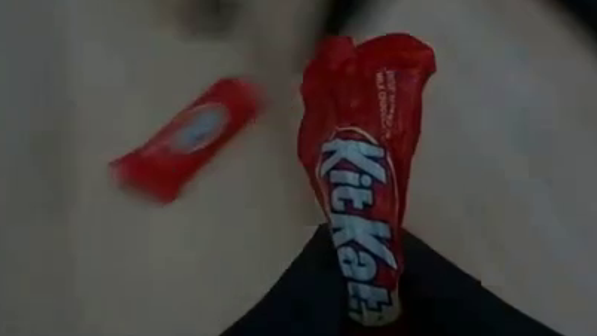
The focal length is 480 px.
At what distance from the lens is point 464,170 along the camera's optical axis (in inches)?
10.80

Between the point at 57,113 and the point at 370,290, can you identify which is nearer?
the point at 370,290

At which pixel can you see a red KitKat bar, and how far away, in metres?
(363,176), 0.088 metres

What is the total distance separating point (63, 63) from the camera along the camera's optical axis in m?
0.30

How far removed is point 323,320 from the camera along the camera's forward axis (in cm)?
6.5

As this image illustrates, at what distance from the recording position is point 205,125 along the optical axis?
27.2 cm

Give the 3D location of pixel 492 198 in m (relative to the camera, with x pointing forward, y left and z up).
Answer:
(0.264, -0.108, -0.017)

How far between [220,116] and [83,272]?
108mm

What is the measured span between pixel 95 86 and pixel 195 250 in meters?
0.13

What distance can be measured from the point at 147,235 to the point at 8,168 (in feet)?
0.28

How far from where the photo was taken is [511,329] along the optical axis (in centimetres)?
6.1

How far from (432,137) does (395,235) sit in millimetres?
215

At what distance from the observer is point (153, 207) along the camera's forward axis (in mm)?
246

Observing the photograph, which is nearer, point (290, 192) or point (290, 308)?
point (290, 308)

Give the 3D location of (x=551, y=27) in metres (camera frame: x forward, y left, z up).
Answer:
(0.371, -0.200, 0.111)

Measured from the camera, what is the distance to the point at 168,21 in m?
0.34

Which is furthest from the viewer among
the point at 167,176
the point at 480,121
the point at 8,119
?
the point at 480,121

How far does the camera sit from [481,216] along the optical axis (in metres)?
0.26
